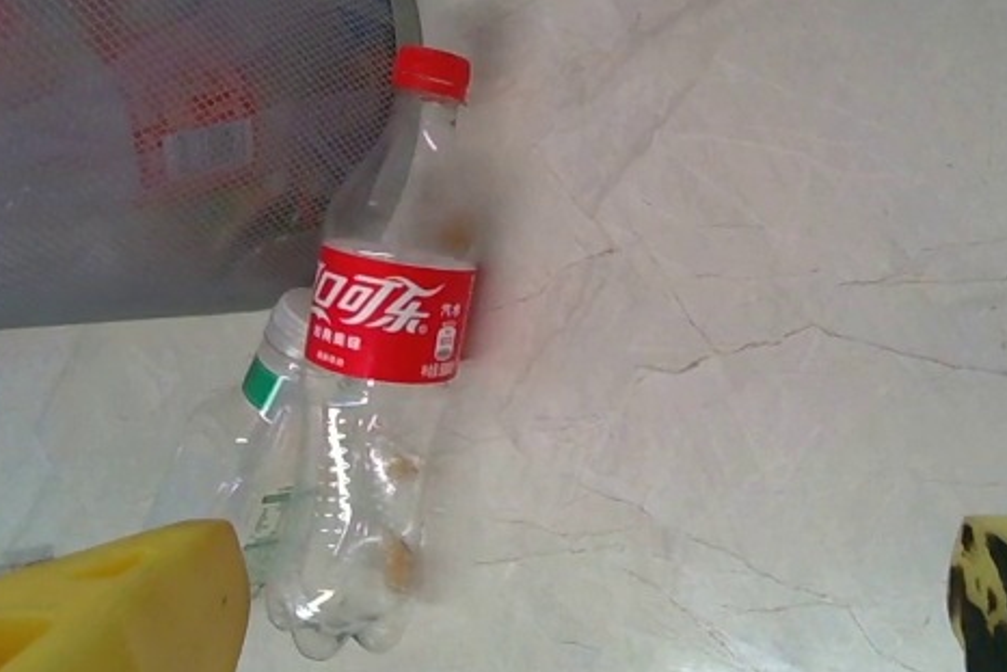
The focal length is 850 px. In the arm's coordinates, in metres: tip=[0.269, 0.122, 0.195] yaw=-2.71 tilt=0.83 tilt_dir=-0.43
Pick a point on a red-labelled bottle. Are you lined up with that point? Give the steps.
Red-labelled bottle: at (394, 316)
Spot straight below the gripper: (970, 428)
Gap right in the picture ≈ -0.187 m
Gap up in the picture ≈ 0.038 m
Picture right, in the arm's axes = (cos(yaw), sin(yaw)) = (cos(-2.71), sin(-2.71)) = (-0.908, -0.418)
Picture up, in the arm's axes = (-sin(yaw), cos(yaw)) = (0.418, -0.908)
Move = gap right * picture right + gap up * picture up = -0.187 * (-0.908, -0.418) + 0.038 * (0.418, -0.908) = (0.186, 0.044) m
Goal = tip + move = (0.269, 0.122) + (0.186, 0.044) = (0.455, 0.166) m
Distance to move = sqrt(0.186^2 + 0.044^2) = 0.191 m
Lined up (within 0.02 m)? 0.191 >= 0.02, so no
